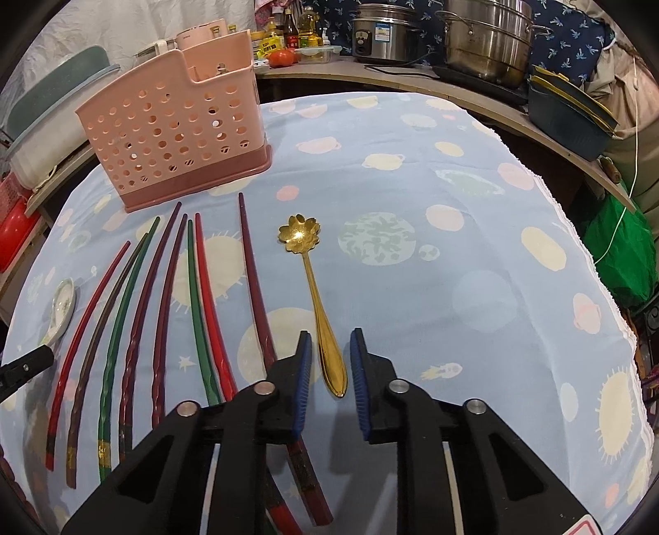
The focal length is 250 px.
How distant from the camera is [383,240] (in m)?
0.166

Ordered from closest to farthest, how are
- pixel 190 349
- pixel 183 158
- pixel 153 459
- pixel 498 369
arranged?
pixel 153 459 → pixel 498 369 → pixel 190 349 → pixel 183 158

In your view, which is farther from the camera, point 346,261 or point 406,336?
point 346,261

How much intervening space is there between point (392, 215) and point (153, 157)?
229 mm

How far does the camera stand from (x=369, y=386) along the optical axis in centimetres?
8.1

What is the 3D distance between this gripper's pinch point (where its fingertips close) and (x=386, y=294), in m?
0.043

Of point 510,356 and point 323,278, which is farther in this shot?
point 323,278

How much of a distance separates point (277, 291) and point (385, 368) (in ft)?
0.272

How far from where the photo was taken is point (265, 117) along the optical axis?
12.33 inches

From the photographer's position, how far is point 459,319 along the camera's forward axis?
4.99 inches

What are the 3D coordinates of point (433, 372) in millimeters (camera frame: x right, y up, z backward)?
(50, -47, -113)

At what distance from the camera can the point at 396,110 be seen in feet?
0.986

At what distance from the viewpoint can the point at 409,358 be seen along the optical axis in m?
0.119

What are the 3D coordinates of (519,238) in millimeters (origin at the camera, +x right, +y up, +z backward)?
(147, 31, -159)

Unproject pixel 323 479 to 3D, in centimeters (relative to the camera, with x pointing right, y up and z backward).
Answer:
(-0.4, -9.1, -8.8)

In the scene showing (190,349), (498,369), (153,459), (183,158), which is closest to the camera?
(153,459)

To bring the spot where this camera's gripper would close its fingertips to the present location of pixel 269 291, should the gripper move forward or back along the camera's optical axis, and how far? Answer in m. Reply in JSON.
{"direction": "forward", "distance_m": 0.021}

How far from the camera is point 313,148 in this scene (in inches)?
9.78

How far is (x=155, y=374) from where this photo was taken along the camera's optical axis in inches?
4.62

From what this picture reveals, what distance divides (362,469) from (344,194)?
7.39 inches

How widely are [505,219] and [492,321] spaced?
0.102 m

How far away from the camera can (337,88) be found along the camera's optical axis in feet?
1.849

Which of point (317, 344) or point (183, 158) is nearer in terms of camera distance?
point (317, 344)

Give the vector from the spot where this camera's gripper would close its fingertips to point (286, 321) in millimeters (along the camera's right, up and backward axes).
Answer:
(-26, 12, -9)

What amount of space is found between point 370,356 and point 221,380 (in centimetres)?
7.9

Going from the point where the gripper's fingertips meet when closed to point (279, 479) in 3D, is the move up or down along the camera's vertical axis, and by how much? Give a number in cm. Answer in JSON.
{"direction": "down", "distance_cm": 5.7}

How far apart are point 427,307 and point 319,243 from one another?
0.080 m
